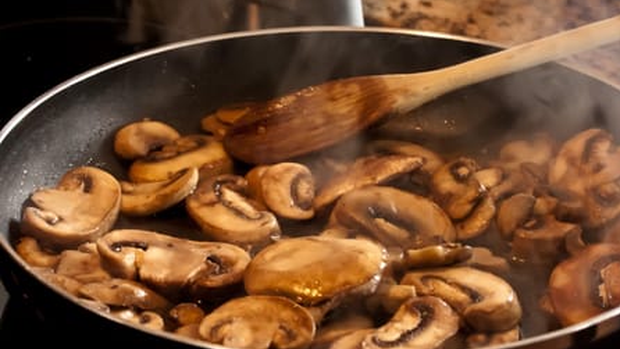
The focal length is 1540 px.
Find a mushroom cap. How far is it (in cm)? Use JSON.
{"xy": [174, 263], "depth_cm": 52.2}
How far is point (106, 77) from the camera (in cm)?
61.7
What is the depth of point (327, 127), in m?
0.606
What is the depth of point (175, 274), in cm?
51.7
